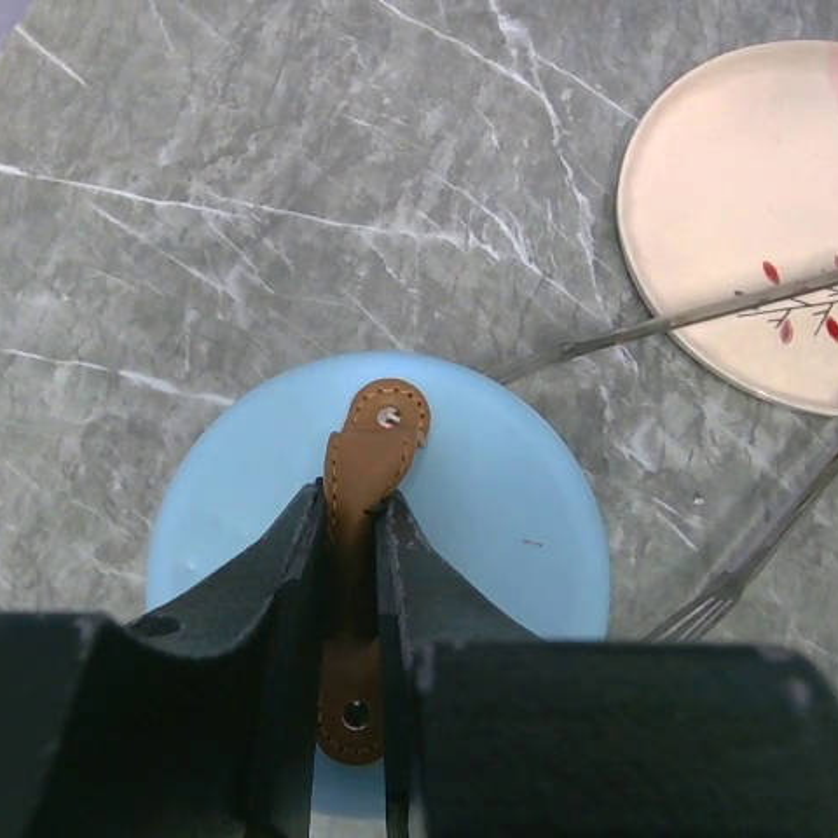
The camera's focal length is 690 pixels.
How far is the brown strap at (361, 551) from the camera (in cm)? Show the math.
Real size ≈ 7.8 cm
Endpoints: (331, 755), (387, 379)
Apparent size = sqrt((387 - 331)^2 + (755 - 379)^2) = 380 px
Depth = focal length * real size / apparent size = 690 * 7.8 / 380 = 14.2 cm
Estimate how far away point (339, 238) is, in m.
0.357
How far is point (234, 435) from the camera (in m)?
0.159
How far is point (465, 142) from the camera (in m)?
0.371
